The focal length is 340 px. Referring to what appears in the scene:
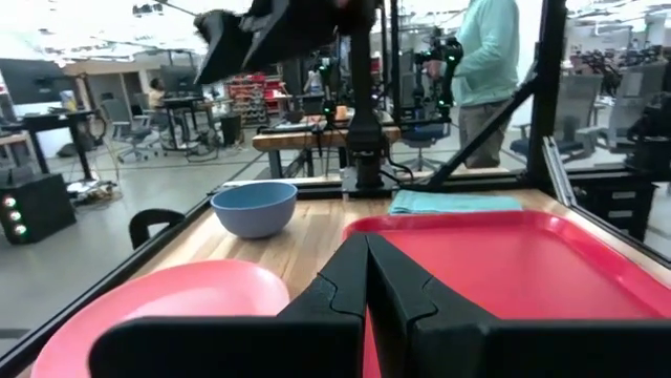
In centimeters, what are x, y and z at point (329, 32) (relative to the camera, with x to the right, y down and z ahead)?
(-0.7, -13.5, 28.6)

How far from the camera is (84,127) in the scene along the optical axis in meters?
3.734

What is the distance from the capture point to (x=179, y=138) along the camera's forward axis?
5.283 m

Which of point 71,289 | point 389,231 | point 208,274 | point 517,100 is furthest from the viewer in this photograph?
point 71,289

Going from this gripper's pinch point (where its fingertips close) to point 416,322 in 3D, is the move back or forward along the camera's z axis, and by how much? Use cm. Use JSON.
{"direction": "back", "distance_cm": 5.2}

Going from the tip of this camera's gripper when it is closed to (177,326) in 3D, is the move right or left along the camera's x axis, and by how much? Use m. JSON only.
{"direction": "left", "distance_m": 0.027}

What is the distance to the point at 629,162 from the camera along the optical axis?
0.761 metres

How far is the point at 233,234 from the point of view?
630mm

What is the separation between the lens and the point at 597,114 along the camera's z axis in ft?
10.750

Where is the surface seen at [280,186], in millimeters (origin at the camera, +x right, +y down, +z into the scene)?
(-115, -11, 682)

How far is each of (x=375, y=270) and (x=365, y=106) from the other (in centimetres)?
65.3

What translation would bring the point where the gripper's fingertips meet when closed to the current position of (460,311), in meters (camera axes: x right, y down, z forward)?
(0.012, 0.002, -0.050)

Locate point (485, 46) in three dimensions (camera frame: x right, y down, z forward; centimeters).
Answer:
(75.9, -74.1, 172.6)

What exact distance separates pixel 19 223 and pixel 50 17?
113.65 inches

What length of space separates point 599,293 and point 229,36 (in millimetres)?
492

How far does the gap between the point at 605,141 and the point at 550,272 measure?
3.640 metres

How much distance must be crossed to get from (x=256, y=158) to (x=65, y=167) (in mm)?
2249

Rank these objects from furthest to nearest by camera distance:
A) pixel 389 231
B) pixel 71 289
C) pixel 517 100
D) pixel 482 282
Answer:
pixel 71 289 → pixel 517 100 → pixel 389 231 → pixel 482 282

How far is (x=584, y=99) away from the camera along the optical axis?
3197 millimetres

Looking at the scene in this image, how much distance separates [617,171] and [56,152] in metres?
5.278

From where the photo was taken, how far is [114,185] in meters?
3.769

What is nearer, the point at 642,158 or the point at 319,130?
the point at 642,158

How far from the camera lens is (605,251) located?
0.443m

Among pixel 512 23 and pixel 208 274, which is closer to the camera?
pixel 208 274

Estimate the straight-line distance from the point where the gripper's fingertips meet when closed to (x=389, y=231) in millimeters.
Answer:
495

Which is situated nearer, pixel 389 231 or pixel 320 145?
pixel 389 231

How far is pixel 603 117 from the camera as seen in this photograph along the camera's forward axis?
3.273m
